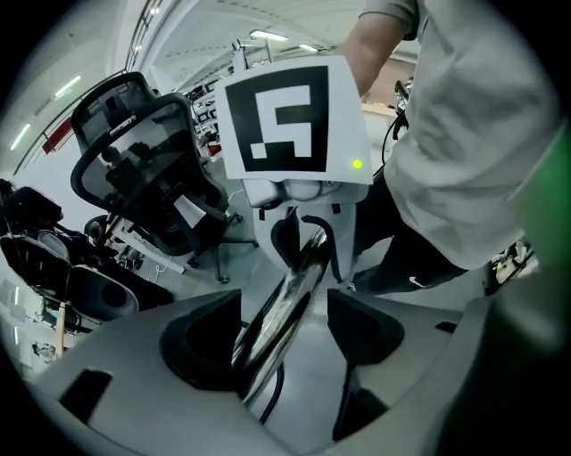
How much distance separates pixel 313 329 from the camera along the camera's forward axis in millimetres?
718

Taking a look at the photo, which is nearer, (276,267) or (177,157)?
(177,157)

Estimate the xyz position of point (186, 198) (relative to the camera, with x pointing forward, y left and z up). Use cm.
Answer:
(52.1, 44.2, 12.2)

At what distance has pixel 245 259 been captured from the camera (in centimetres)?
102.6

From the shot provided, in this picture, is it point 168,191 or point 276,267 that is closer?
point 168,191

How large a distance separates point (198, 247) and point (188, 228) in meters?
0.118

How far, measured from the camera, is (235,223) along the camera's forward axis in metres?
1.231

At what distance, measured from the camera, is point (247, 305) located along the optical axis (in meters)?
0.842

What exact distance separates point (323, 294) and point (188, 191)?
977mm

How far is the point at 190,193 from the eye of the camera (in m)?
0.535

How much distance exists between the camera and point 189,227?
0.571m

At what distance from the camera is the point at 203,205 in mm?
609

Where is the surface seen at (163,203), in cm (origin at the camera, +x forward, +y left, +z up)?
(44.5, 50.1, 9.1)

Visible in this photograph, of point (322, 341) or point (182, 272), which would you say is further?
point (182, 272)

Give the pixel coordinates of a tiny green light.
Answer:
[357, 163]

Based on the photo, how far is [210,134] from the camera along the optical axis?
84.25 inches

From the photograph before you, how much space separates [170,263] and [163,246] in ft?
2.085

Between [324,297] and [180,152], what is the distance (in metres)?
1.124
